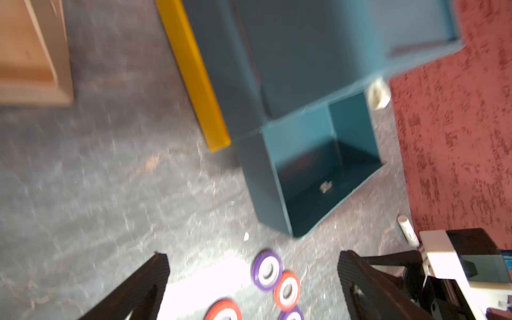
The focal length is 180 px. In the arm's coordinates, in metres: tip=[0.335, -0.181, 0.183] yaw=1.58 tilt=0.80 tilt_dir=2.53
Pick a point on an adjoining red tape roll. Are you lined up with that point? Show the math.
Adjoining red tape roll: pixel (224, 309)
Where the gripper would land if lowered straight down: (187, 217)
Offset right in the picture ≈ 0.055 m
Offset up in the picture ≈ -0.120 m
Picture right, in the arm's axes = (cos(yaw), sin(yaw)) = (cos(1.58), sin(1.58)) = (-0.009, 1.000)
Picture up, in the arm's axes = (-sin(yaw), cos(yaw)) = (-1.000, -0.009)
Move = offset right · picture right + offset up · picture up = 0.055 · (-0.009, 1.000) + (-0.120) · (-1.000, -0.009) = (0.120, 0.056) m
New position = tip + move = (0.335, -0.181) + (0.120, 0.056) = (0.455, -0.125) m
Length of the move = √(0.120² + 0.056²) = 0.132 m
Lined up (within 0.02 m)? 0.132 ≥ 0.02, so no
